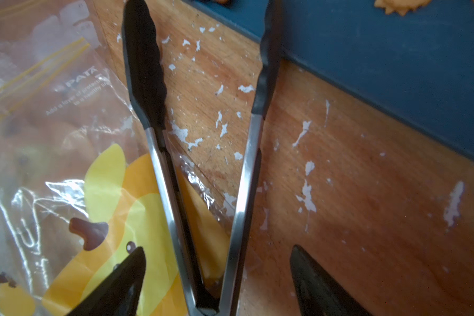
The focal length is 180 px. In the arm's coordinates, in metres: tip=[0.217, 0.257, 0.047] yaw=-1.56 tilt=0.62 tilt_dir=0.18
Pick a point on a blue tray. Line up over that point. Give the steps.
Blue tray: pixel (402, 62)
Going straight down, the gripper lands at: (225, 236)
Offset right in the picture ≈ 0.125 m
Offset up in the picture ≈ 0.115 m
Picture right, in the arm's axes = (cos(yaw), sin(yaw)) = (cos(-1.56), sin(-1.56)) = (0.011, -1.000)
Picture up, in the arm's axes = (-sin(yaw), cos(yaw)) = (1.000, 0.011)
Move = offset right × picture right + offset up × picture up = 0.125 × (0.011, -1.000) + 0.115 × (1.000, 0.011) = (0.116, -0.124) m
Goal = tip + move = (0.217, 0.257) + (0.116, -0.124) = (0.333, 0.133) m
Distance to move = √(0.116² + (-0.124)²) = 0.170 m
Lined up to begin with (within 0.02 m)? 0.170 ≥ 0.02, so no
